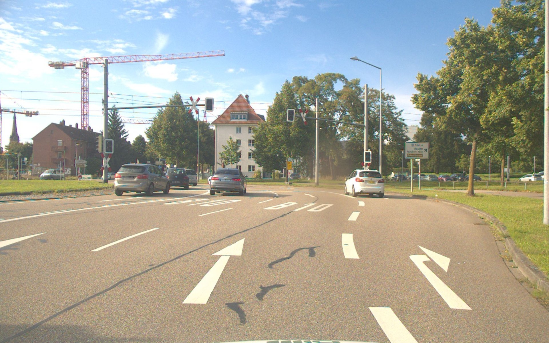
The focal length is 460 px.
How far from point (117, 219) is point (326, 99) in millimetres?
46331

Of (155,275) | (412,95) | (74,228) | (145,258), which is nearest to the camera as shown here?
(155,275)

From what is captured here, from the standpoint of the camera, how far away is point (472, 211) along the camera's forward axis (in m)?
17.5

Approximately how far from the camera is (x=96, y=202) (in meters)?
19.0

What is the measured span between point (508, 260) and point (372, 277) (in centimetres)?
305

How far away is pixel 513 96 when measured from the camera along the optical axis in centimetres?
1608

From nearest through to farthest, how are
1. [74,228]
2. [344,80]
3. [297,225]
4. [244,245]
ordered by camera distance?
[244,245], [74,228], [297,225], [344,80]

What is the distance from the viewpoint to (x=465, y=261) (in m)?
8.06

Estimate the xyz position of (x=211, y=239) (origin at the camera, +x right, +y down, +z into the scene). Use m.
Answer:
(-1.43, 1.43, 9.79)

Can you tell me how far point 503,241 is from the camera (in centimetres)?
1030

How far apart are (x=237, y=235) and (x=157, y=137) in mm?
56718

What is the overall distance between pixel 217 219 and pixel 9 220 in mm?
5641

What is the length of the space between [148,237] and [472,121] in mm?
22451

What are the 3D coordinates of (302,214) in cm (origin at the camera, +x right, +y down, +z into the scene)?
(78, 147, 1550)

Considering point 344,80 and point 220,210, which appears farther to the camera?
point 344,80

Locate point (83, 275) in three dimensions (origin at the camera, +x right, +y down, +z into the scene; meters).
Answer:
(-2.74, 1.43, 6.45)

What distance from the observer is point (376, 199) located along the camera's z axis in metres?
25.0

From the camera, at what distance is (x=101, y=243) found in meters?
9.13

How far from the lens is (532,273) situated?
22.5ft

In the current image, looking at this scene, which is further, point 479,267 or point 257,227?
point 257,227

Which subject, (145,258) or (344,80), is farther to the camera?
(344,80)

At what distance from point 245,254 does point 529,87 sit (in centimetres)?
1271

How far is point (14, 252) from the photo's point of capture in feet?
26.1
